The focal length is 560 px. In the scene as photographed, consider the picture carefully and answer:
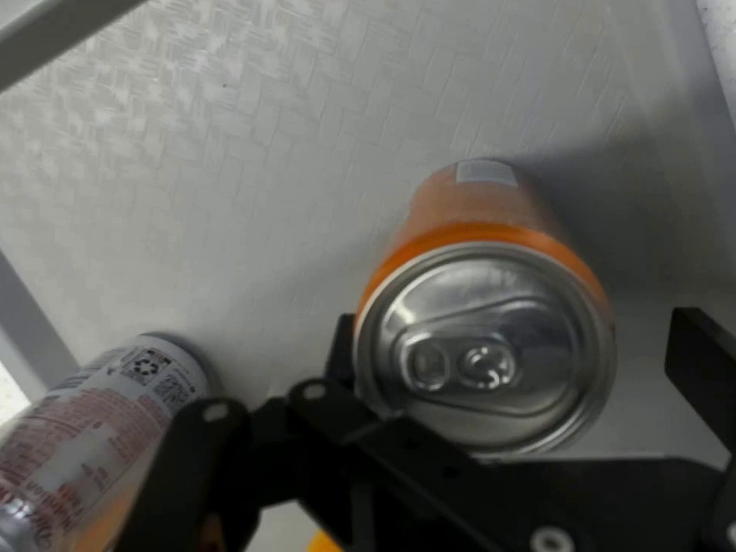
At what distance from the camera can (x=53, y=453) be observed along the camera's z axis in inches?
7.40

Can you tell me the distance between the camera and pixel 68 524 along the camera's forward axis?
0.587 ft

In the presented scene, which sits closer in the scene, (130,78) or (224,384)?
(130,78)

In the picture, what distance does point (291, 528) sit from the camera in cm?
28.9

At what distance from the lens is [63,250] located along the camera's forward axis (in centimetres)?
25.7

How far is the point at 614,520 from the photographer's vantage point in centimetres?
7.9

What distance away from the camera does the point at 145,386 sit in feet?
0.744

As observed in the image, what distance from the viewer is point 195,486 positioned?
8.9 centimetres

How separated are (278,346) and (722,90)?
0.649 ft

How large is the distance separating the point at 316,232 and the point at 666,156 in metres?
0.134

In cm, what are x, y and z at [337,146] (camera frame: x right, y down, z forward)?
(-1.1, -5.0, 21.4)

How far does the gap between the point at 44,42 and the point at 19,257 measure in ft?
0.318

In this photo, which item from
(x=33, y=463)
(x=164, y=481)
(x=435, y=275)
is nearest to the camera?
(x=164, y=481)

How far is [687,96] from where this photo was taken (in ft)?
0.558

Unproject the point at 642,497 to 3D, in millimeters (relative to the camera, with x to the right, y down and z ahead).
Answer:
(42, 34, 82)

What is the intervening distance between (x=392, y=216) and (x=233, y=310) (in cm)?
8.4

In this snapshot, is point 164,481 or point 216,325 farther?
point 216,325
